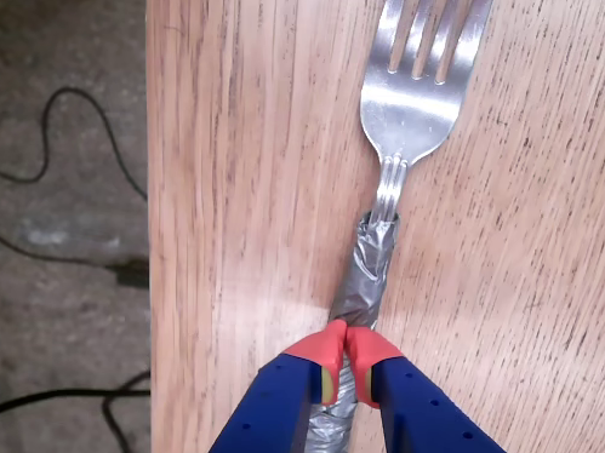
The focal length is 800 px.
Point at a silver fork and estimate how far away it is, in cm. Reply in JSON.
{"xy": [409, 113], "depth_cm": 18.3}
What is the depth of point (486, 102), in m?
0.187
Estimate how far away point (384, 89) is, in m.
0.181
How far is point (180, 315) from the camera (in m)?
0.216
